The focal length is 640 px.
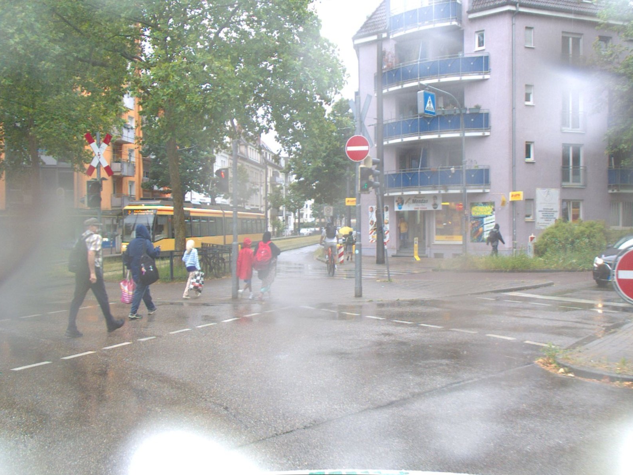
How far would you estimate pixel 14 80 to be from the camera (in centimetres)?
1911

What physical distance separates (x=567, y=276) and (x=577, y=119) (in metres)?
28.4

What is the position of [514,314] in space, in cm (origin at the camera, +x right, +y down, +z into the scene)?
(233, 86, 746)

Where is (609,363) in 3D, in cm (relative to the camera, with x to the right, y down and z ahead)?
(328, 135, 710)

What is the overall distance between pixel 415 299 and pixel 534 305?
7487 mm

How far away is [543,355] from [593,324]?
66cm

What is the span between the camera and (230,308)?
43.5 ft

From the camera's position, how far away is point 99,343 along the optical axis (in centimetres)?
929

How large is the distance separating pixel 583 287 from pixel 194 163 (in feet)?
170

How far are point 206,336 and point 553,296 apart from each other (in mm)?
4965

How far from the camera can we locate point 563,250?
7.38 metres

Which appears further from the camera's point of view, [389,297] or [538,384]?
[389,297]

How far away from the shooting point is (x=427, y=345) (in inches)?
324

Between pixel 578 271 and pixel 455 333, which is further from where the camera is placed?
pixel 455 333

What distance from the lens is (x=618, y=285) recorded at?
7.22 metres

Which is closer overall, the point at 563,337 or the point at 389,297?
the point at 563,337

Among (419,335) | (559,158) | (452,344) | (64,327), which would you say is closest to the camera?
(452,344)

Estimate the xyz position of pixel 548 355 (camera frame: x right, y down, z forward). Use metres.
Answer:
(2.70, 1.31, 7.40)

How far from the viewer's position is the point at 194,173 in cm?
5343

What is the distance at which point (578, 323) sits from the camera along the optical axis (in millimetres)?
7270

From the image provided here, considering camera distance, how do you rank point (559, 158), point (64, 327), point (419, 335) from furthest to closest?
point (559, 158) → point (64, 327) → point (419, 335)

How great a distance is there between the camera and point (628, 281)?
7200 mm

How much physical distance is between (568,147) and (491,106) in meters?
4.50
